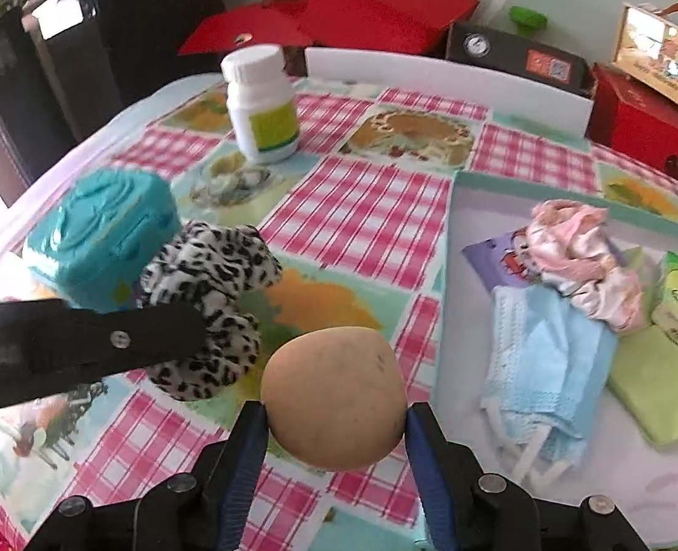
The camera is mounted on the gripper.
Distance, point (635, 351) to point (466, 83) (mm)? Roughly 386 millimeters
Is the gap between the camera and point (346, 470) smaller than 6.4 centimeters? No
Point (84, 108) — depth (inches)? Roughly 27 inches
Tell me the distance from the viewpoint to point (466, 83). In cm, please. Roughly 42 centimeters
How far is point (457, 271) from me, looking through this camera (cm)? Roughly 22 centimeters
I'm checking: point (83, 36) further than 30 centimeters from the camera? Yes
